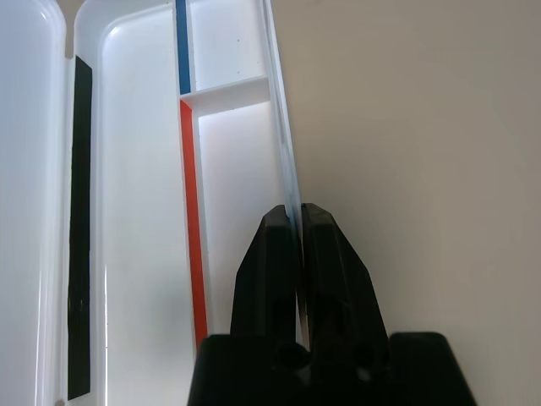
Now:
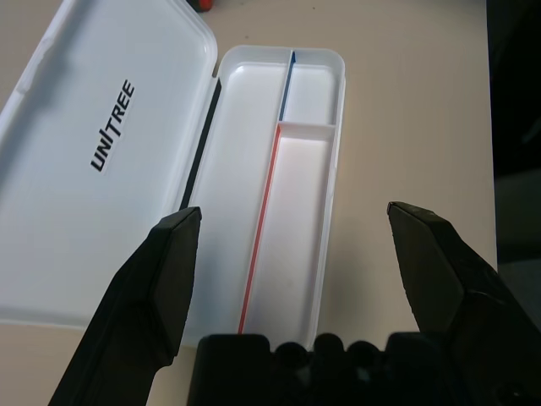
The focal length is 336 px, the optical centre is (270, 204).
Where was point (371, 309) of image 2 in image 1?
out of view
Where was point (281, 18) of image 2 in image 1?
out of view
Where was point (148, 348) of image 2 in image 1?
on the gripper
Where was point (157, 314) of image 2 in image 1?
on the gripper
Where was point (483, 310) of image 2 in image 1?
on the gripper
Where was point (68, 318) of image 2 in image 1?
out of view
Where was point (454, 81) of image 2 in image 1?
out of view
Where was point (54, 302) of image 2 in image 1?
out of view
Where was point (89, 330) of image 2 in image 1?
on the gripper
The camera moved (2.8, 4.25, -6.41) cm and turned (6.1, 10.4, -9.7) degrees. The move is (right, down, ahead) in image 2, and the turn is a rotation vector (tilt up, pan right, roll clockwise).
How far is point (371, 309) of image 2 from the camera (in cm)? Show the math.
In image 1: out of view, so can't triangulate
Estimated depth ≈ 17.8 cm
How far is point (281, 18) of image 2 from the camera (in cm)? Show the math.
In image 1: out of view, so can't triangulate
Estimated depth ≈ 26.2 cm
